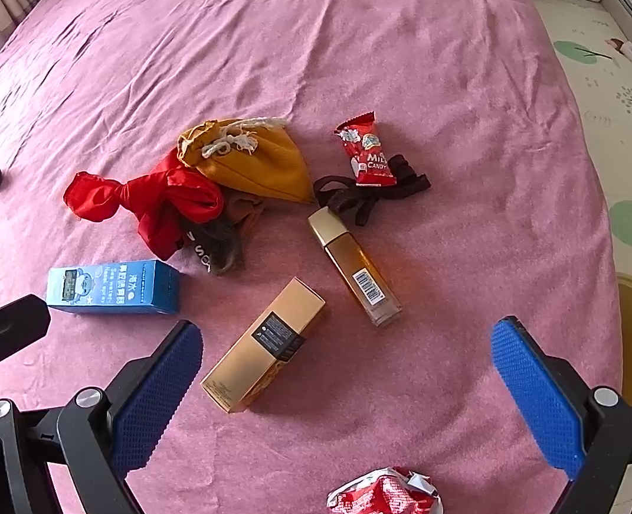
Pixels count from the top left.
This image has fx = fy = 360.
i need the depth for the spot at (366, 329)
Its depth is about 31.0 centimeters.

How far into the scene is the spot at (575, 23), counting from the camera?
About 103.9 centimeters from the camera.

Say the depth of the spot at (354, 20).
I'd say 45.8 centimeters.

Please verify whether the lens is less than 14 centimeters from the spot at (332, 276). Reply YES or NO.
NO.

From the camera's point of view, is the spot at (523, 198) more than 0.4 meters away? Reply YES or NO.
NO.

